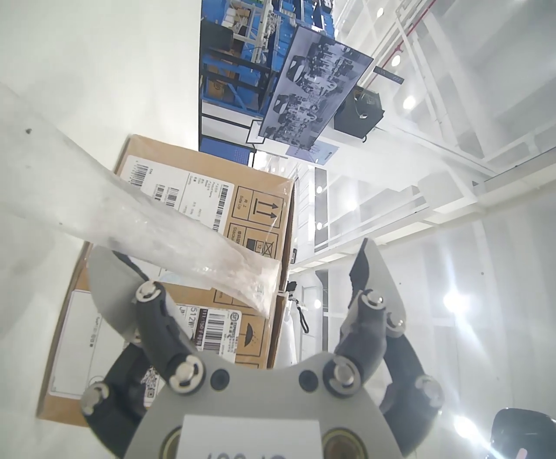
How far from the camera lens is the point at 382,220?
4.810 meters

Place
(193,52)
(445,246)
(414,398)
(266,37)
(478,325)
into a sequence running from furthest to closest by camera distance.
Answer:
(445,246) → (478,325) → (266,37) → (193,52) → (414,398)

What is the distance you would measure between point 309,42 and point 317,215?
4225mm

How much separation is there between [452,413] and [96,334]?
577.2cm

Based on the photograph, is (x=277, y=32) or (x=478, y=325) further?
(x=478, y=325)

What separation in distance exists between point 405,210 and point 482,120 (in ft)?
6.816

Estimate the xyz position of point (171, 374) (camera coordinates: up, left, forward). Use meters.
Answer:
(-0.042, 0.028, 0.060)

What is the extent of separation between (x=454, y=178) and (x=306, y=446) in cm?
531.3

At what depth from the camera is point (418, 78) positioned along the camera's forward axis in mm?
3860

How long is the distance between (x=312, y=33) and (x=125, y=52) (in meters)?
2.402

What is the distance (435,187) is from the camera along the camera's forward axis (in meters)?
4.058

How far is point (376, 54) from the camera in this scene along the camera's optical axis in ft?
13.431

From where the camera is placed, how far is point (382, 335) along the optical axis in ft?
0.225

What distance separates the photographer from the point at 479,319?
3640 millimetres

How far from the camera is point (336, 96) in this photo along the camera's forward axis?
2.349 m

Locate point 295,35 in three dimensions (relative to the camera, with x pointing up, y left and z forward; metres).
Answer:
(1.815, -0.272, 1.816)

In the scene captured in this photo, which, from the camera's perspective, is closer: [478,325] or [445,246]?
[478,325]

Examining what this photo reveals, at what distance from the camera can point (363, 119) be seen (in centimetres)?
332.7

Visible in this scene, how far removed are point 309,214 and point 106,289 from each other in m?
5.867

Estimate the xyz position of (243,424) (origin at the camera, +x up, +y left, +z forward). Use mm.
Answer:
(-46, 5, 47)

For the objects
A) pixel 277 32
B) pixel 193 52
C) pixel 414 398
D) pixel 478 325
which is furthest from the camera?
pixel 478 325

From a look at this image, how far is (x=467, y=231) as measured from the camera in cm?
425.0
